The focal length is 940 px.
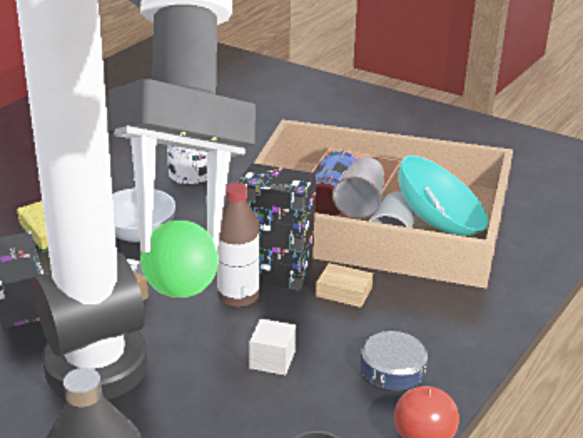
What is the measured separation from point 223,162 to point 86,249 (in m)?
0.30

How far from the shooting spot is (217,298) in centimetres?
136.8

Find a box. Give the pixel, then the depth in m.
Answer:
(14, 276), 1.276 m

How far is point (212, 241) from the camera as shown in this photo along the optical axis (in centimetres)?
80.3

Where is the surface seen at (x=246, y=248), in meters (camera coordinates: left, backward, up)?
(0.063, -1.303, -0.041)

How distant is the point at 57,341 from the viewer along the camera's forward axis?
1.12 m

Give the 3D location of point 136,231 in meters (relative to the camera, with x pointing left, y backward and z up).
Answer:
(0.240, -1.441, -0.019)

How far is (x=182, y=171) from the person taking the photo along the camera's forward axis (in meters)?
1.62

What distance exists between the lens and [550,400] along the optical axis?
7.275 ft

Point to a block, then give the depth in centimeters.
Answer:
(344, 285), 135.7 centimeters

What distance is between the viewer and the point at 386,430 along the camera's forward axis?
3.770 ft

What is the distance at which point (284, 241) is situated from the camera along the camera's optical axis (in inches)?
53.15

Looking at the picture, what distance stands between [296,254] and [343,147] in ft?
1.23

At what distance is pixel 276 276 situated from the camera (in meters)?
1.39
